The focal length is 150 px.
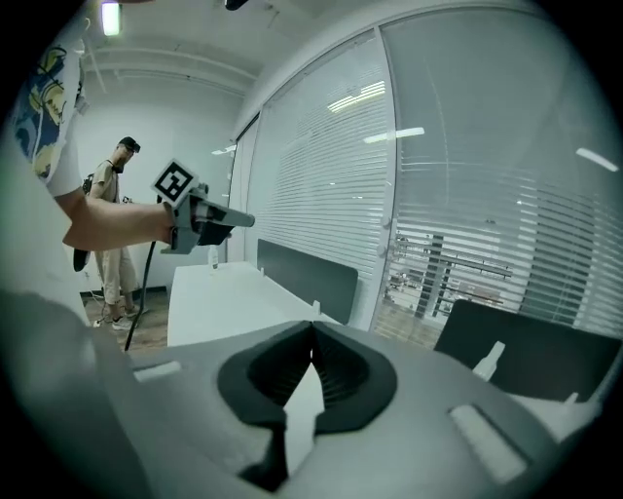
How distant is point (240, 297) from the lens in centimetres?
73.3

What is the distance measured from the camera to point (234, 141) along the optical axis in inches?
76.45

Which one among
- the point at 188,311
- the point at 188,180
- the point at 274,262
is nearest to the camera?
the point at 188,180

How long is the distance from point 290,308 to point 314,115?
3.553ft

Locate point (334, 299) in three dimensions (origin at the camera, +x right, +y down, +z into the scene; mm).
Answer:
(92, 218, 603)

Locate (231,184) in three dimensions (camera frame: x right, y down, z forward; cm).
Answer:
(-126.1, -98.5, 200.2)

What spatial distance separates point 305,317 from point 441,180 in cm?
73.1

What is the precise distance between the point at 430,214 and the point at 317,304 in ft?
1.882

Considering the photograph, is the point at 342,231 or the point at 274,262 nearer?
the point at 342,231

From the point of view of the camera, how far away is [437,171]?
34.1 cm

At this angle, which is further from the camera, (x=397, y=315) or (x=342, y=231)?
(x=342, y=231)

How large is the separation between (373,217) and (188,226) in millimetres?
532

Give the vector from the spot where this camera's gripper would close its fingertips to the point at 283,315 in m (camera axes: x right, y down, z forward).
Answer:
(-0.126, 0.254, 0.527)

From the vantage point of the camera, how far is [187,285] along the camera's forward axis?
76.1 centimetres

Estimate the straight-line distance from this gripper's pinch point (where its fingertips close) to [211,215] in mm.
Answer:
236

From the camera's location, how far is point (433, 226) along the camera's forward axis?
0.367m

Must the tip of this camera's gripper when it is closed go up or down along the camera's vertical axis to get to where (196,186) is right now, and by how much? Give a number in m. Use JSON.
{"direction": "up", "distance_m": 0.154}

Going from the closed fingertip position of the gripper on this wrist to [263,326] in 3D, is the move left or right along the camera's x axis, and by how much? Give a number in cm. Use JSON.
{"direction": "left", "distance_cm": 19.6}

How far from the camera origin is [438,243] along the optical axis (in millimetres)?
358

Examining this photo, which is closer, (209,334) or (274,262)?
(209,334)

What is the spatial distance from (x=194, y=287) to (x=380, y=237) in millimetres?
1037

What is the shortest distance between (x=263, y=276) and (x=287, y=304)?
16.93 inches

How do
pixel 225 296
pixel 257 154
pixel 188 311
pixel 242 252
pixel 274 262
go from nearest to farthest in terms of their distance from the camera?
pixel 188 311, pixel 225 296, pixel 274 262, pixel 257 154, pixel 242 252

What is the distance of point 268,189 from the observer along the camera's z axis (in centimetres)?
105.1

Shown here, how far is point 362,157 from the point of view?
1.709ft

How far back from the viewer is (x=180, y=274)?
88.9 cm

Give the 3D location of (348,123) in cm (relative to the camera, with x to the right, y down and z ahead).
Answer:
(16.3, -57.8, 55.0)
